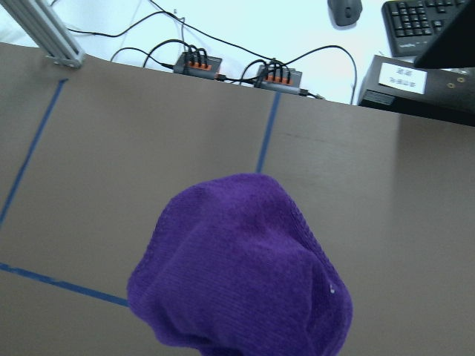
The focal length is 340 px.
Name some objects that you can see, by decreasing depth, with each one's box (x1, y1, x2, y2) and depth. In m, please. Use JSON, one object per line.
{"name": "black cable", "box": [196, 47, 208, 67], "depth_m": 0.768}
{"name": "black keyboard", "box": [382, 0, 469, 57], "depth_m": 0.735}
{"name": "black box", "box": [173, 51, 222, 80], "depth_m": 0.713}
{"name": "black cable", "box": [254, 61, 272, 88], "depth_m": 0.669}
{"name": "black box", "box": [358, 56, 475, 126], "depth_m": 0.618}

